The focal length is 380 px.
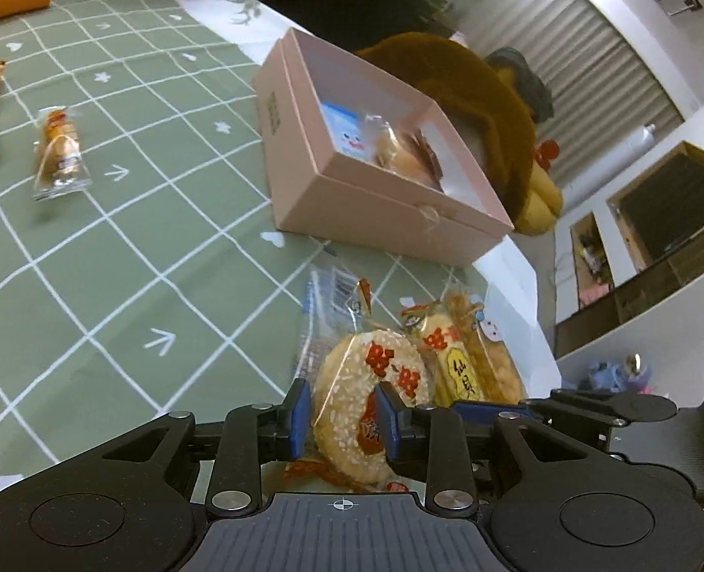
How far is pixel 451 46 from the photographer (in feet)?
2.284

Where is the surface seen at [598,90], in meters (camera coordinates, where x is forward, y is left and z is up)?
(3.294, -2.911, 2.324)

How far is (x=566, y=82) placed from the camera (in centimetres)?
346.6

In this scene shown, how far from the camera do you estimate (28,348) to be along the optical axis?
115 mm

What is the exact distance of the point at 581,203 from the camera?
383.2 cm

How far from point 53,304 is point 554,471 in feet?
0.629

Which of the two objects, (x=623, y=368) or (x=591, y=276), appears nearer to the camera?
(x=623, y=368)

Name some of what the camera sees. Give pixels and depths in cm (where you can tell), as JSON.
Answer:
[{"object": "desk", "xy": [89, 279], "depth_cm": 14.9}, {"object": "round cracker", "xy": [366, 405]}]

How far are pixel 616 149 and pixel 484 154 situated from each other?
13.698 ft

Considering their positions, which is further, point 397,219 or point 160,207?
point 397,219

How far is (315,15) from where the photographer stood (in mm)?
1786

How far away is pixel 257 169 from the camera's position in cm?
25.8

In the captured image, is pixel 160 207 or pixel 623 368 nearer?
pixel 160 207

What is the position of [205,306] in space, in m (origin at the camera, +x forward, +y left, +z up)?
(0.181, 0.074, -0.010)

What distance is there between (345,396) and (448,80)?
2.554 ft

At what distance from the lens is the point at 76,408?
0.388ft

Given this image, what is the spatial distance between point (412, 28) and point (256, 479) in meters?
2.113

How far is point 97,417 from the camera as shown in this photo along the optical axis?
0.122 meters
